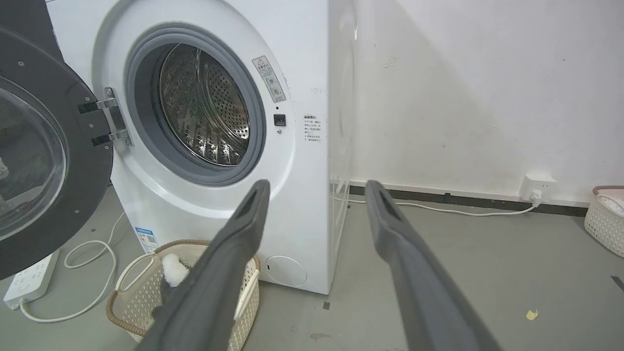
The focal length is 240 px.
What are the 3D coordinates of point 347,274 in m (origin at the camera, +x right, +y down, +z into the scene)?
(0.103, 0.249, 0.733)

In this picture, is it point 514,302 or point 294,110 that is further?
point 514,302

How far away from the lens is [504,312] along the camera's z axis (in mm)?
605

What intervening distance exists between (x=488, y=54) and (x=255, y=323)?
1.043 meters

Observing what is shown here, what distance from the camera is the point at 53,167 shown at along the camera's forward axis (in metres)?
0.477

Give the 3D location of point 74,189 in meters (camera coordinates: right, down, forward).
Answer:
(-0.527, -0.007, 0.510)

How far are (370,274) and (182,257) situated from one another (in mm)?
546

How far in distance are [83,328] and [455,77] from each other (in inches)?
51.97

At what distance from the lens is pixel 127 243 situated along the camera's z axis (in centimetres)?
88.0

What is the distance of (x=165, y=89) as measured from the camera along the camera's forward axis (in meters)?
0.585

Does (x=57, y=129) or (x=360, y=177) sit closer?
(x=57, y=129)

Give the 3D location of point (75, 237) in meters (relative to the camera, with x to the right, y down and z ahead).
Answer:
(-0.947, 0.178, 0.917)

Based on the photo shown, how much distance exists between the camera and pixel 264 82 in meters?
0.435

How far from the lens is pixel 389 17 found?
2.476ft

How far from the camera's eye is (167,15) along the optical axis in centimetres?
42.3

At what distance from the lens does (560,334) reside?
54.5 centimetres

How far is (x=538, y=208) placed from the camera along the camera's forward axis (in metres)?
0.921

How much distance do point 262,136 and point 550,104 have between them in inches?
36.49

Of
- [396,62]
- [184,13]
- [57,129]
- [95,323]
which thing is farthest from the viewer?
[396,62]

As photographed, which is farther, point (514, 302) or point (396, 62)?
point (396, 62)

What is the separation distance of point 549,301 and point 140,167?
3.753ft

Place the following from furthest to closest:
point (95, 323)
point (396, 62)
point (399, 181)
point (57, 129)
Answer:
point (399, 181)
point (396, 62)
point (95, 323)
point (57, 129)

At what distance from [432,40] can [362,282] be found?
78.7cm
